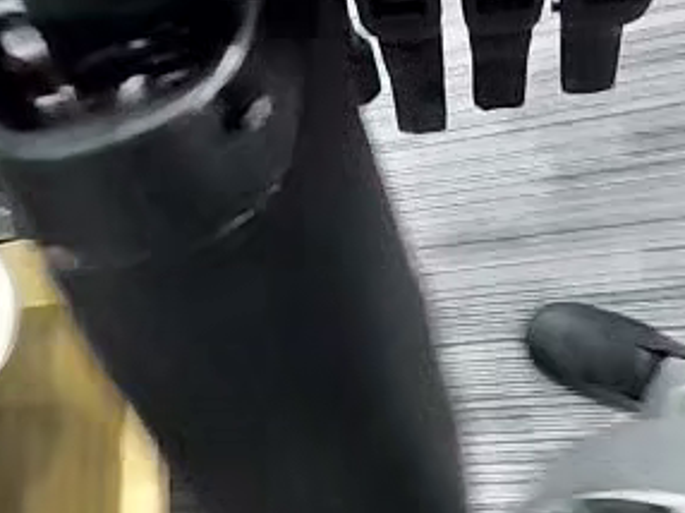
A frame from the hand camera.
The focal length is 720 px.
the spot at pixel (x=671, y=99) z distance from camera: 21.7 inches
closer: the spot at pixel (x=461, y=298) or the spot at pixel (x=63, y=272): The spot at pixel (x=63, y=272)
the spot at pixel (x=336, y=317) range from camera: 3.2 inches
the spot at pixel (x=336, y=317) distance from the spot at pixel (x=461, y=298): 21.4 inches
more distant of the spot at pixel (x=202, y=87) / the spot at pixel (x=396, y=343): The spot at pixel (x=396, y=343)
